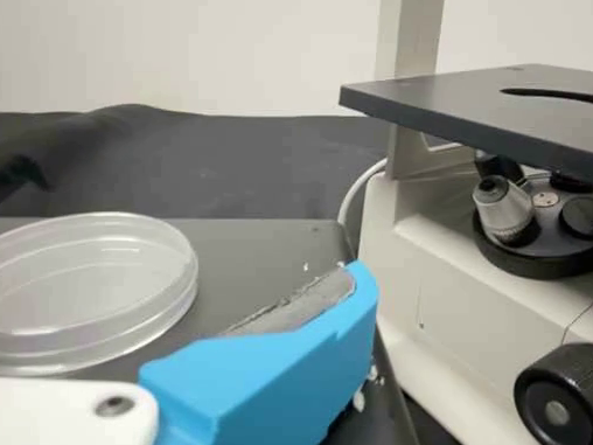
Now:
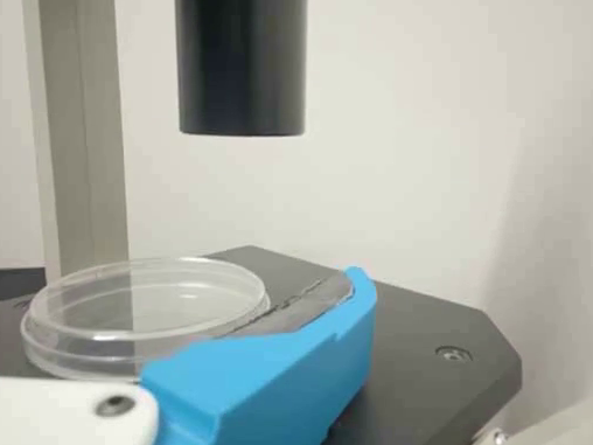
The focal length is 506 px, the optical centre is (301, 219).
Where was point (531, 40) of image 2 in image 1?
out of view
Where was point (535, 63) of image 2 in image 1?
out of view
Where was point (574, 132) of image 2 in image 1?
out of view
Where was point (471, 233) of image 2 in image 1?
out of view
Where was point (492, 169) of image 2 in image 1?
out of view
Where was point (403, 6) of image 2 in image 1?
out of view
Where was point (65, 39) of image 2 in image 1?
out of view
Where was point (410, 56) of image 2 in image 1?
out of view
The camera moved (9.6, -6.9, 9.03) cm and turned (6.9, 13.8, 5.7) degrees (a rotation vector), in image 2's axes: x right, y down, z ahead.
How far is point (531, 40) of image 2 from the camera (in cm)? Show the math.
Match in image 1: out of view, so can't triangulate
Estimated depth: about 38.5 cm
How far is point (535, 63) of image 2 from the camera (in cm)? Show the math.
Match in image 1: out of view, so can't triangulate
Estimated depth: about 38.7 cm
